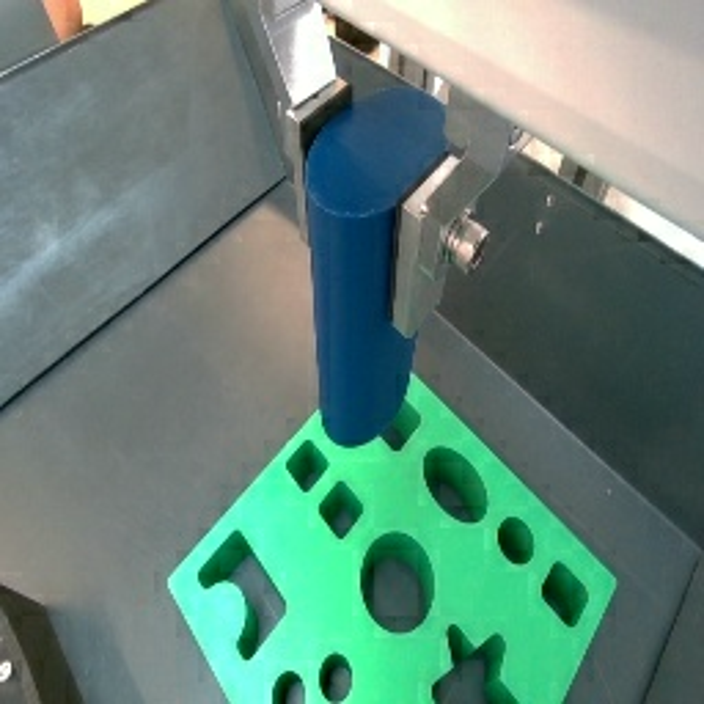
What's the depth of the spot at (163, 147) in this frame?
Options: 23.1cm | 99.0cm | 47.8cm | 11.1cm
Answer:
47.8cm
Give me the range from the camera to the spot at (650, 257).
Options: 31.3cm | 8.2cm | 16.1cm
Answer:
31.3cm
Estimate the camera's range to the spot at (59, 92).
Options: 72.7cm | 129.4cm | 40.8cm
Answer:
40.8cm
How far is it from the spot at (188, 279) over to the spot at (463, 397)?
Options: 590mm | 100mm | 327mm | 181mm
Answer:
327mm
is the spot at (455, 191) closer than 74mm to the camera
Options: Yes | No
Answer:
No
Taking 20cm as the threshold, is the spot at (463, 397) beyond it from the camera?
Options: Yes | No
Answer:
Yes
